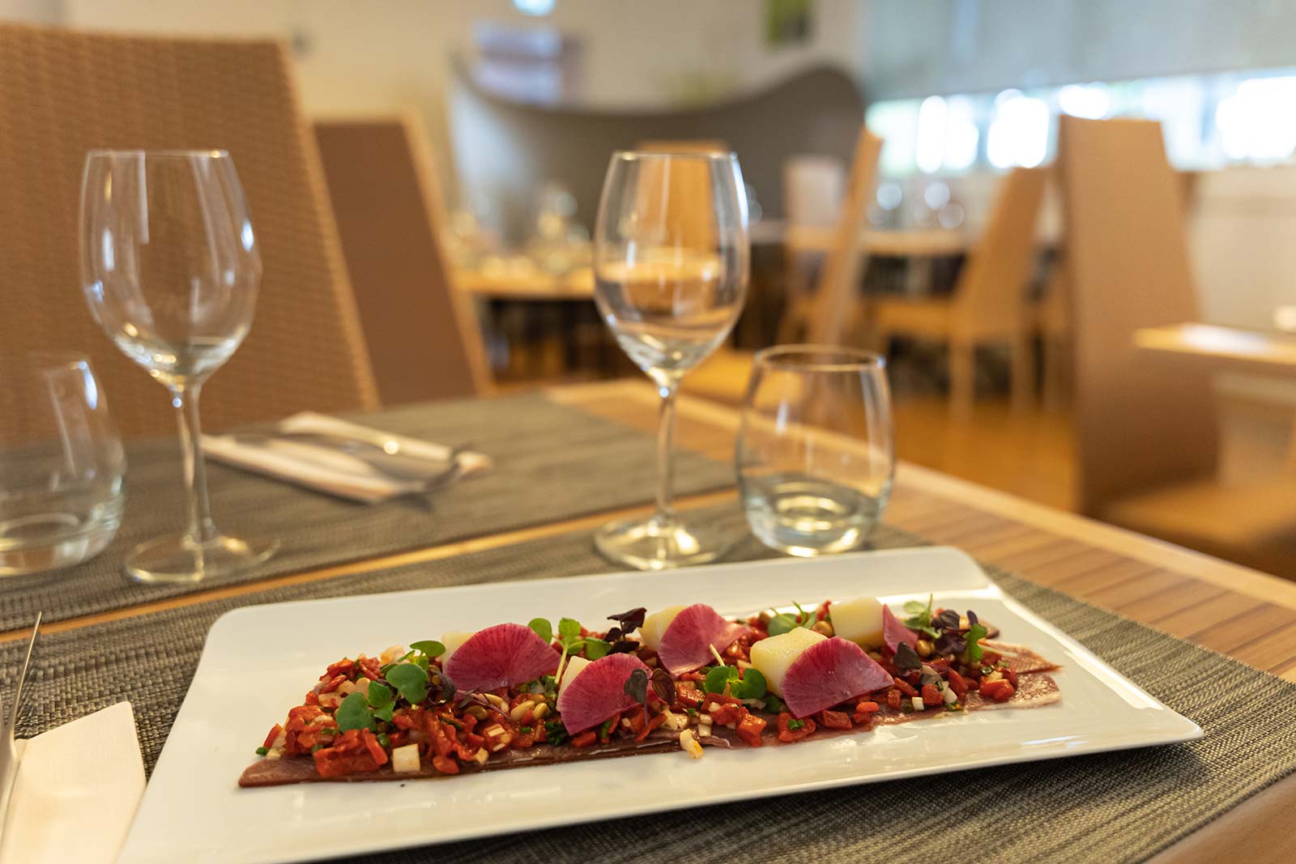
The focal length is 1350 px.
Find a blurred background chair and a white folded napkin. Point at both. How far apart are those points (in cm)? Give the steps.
Blurred background chair: at (401, 258), depth ≈ 146.1 cm
White folded napkin: at (330, 459), depth ≈ 80.5 cm
Gap across the image ≈ 21.8 cm
Depth gap = 146.1 − 80.5 = 65.6 cm
Straight-line distance = √(gap across the image² + depth gap²) = √(21.8² + 65.6²) = 69.1 cm
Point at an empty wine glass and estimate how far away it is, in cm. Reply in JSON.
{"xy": [174, 310], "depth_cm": 64.1}
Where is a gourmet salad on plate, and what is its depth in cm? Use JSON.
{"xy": [647, 688], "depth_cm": 49.0}
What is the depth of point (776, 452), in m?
0.673
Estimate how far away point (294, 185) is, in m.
1.151
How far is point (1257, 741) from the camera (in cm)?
51.4
